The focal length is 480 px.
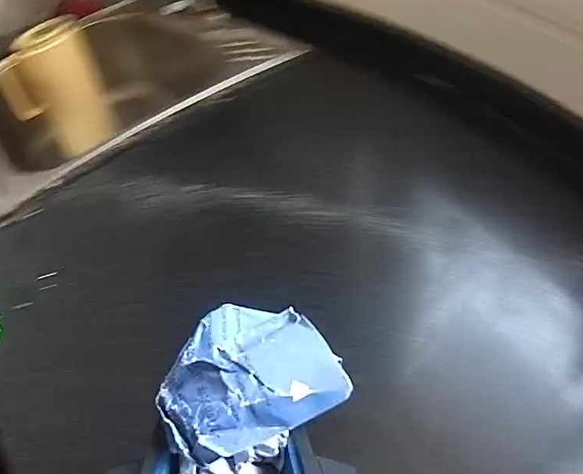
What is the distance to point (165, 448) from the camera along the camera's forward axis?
9.5 cm

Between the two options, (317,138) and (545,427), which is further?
(317,138)

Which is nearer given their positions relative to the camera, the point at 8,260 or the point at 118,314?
the point at 118,314

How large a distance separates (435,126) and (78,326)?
34.9 cm

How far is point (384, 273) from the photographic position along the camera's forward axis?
315 millimetres

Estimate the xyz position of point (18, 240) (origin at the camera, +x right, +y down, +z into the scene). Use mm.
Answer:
(-247, -4, 382)

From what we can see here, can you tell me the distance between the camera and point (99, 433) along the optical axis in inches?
10.03

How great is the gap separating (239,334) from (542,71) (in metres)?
0.40

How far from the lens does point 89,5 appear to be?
768 millimetres

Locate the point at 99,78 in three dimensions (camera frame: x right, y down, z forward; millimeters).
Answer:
(-305, -272, 709)

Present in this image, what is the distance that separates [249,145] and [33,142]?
39.8 cm

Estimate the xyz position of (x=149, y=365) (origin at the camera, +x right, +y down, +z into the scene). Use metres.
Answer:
(-0.090, 0.081, 0.285)

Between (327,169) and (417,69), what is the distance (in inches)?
7.76

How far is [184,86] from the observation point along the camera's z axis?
54.9cm

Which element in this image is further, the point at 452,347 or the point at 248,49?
the point at 248,49

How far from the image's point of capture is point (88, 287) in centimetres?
33.4

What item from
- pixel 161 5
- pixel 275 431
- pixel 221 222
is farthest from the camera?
pixel 161 5

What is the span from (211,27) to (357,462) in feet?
1.88

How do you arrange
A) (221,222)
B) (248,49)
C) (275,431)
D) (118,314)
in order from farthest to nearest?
(248,49), (221,222), (118,314), (275,431)

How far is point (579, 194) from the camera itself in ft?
1.16

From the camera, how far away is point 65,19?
2.002ft

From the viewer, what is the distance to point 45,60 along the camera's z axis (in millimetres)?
600

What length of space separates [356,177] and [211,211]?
0.392 feet
